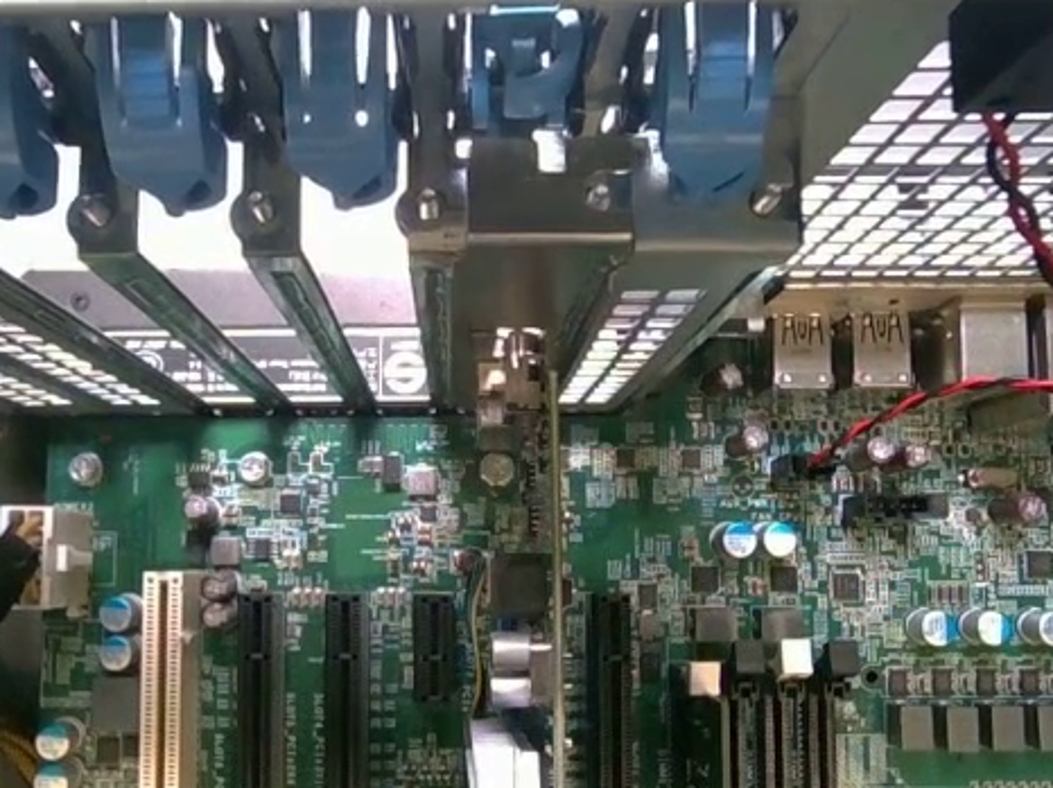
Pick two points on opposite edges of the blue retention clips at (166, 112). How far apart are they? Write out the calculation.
Real size: about 1.2 cm
Endpoints: (103, 124), (212, 104)
Size in the image = sqrt((212 - 103)^2 + (124 - 104)^2) = 111 px
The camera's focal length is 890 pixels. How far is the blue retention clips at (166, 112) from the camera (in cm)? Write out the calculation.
Distance = focal length * real size / size in the image = 890 * 1.2 / 111 = 9.6 cm
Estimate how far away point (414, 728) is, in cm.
21.1
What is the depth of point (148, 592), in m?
0.203
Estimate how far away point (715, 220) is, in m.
0.106
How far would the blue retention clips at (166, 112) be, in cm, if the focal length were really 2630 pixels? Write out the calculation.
Distance = focal length * real size / size in the image = 2630 * 1.2 / 111 = 28.4 cm
